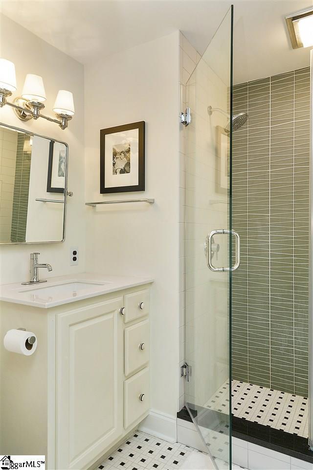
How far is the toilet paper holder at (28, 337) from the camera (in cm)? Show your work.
Edges: (17, 329), (34, 343)
Physical span ~ 9.4 cm
Span in the image = sqrt((34 - 17)**2 + (343 - 329)**2) = 22 px
Focal length ~ 320 px
Depth = focal length * physical span / span in the image = 320 * 9.4 / 22 = 136.7 cm
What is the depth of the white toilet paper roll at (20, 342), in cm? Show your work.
Edges: (3, 342), (37, 342)
Physical span ~ 14.8 cm
Span in the image = 37 - 3 = 34 px
Depth = focal length * physical span / span in the image = 320 * 14.8 / 34 = 139.3 cm
